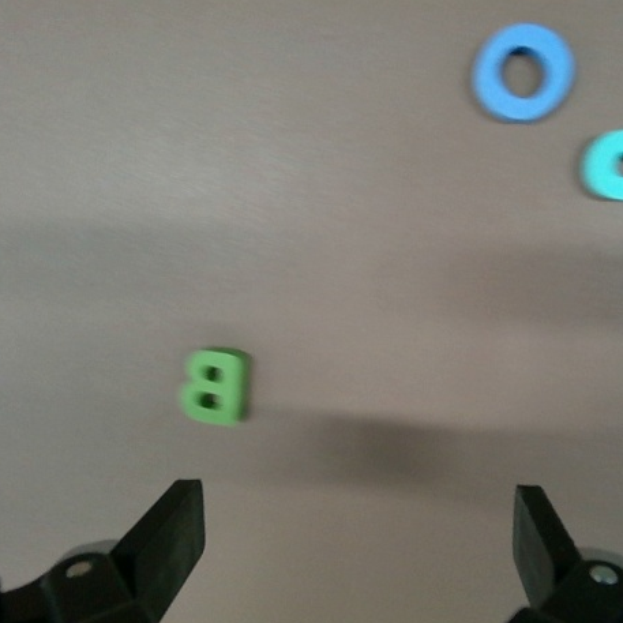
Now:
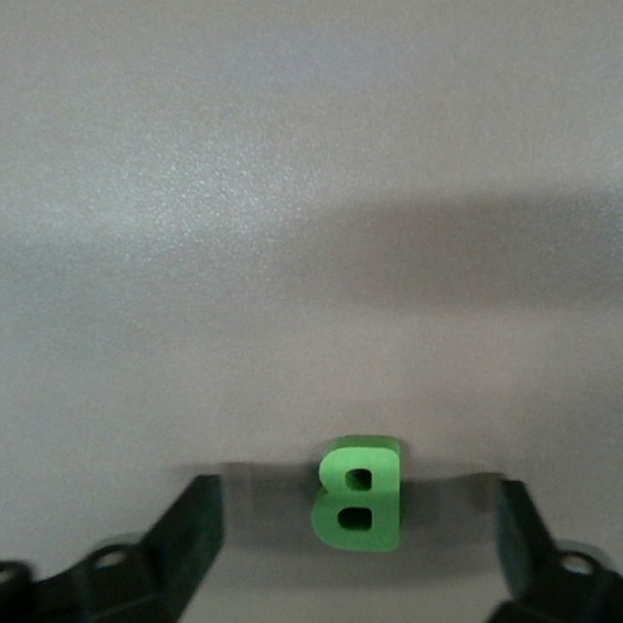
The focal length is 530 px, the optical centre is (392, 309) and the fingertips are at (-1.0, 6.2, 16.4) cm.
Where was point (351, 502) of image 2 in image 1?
[206, 388]
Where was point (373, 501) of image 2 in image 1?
[221, 390]
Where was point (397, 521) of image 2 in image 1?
[236, 406]
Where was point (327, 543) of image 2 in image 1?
[189, 415]
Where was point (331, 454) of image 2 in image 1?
[193, 353]
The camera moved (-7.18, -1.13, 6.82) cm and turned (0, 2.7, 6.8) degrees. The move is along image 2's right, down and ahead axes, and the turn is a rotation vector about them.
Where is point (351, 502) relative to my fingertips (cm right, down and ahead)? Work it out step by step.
Same point in image 1: (206, 388)
Lens distortion: small
With the camera's turn undone = (206, 388) rotated by (0, -2.7, -6.8) degrees = (188, 413)
Shift in x = 188 - 351 = -163 px
Pixels from centre = 188 - 392 = -204 px
Depth = (focal length * move right - pixels from centre * move ahead) / shift = (530 * (-7.18) - (-204) * 6.82) / (-163) = (-3805.4 - (-1391.28)) / (-163) = -2414.12 / (-163) = 14.8 cm
Right of the camera = (x - centre x) * depth / focal length = (351 - 392) * 14.8 / 530 = -1.1 cm
Down from the camera = (y - centre y) * depth / focal length = (502 - 309) * 14.8 / 530 = 5.4 cm
Offset = (right, down, depth) - fingertips = (-1.1, 5.4, 14.8) - (-1.0, 6.2, 16.4) = (-0.1, -0.8, -1.6) cm
If I closed now, would that point be between the fingertips? yes
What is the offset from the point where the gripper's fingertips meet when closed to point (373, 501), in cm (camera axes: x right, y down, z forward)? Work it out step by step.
Same point in image 1: (221, 390)
Lens distortion: small
With the camera's turn undone = (221, 390) rotated by (0, -2.7, -6.8) degrees = (204, 413)
Shift in x = 204 - 373 = -169 px
Pixels from centre = 204 - 392 = -188 px
Depth = (focal length * move right - pixels from centre * move ahead) / shift = (530 * (-7.18) - (-188) * 6.82) / (-169) = (-3805.4 - (-1282.16)) / (-169) = -2523.24 / (-169) = 14.9 cm
Right of the camera = (x - centre x) * depth / focal length = (373 - 392) * 14.9 / 530 = -0.5 cm
Down from the camera = (y - centre y) * depth / focal length = (501 - 309) * 14.9 / 530 = 5.4 cm
Offset = (right, down, depth) - fingertips = (-0.5, 5.4, 14.9) - (-1.0, 6.2, 16.4) = (0.5, -0.8, -1.5) cm
If I closed now, would that point be between the fingertips? yes
